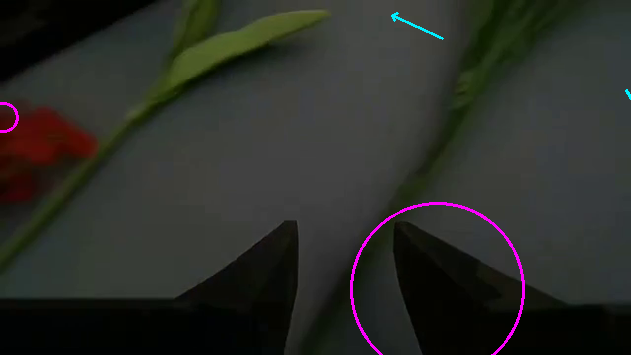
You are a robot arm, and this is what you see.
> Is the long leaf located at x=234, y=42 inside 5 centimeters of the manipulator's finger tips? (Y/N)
N
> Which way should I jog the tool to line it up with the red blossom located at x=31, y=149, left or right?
left
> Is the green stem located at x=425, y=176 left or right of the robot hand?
right
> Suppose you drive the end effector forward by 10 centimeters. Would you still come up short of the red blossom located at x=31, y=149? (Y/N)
N
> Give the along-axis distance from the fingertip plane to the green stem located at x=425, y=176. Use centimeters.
2.3 centimeters
